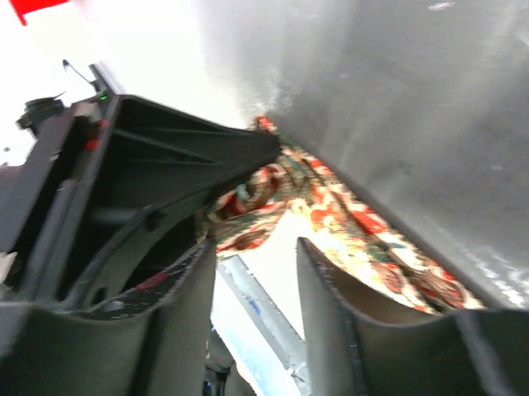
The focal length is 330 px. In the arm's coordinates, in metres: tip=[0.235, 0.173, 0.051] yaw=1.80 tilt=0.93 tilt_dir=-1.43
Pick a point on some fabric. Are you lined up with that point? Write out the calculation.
Fabric: pixel (357, 239)
Where the gripper would land if lowered straight down: (314, 210)
Offset right in the picture ≈ 0.027 m
Offset up in the picture ≈ 0.002 m
Picture right, in the arm's axes = (cos(yaw), sin(yaw)) = (cos(1.80), sin(1.80)) = (-0.227, 0.974)
Picture up, in the arm's axes = (-sin(yaw), cos(yaw)) = (-0.974, -0.227)
Move = offset right * picture right + offset up * picture up = 0.027 * (-0.227, 0.974) + 0.002 * (-0.974, -0.227) = (-0.008, 0.026) m
Goal = tip + move = (0.235, 0.173) + (-0.008, 0.026) = (0.227, 0.199) m
Length of the move = sqrt((-0.008)^2 + 0.026^2) = 0.027 m
Lined up (within 0.02 m)? 0.027 >= 0.02, so no
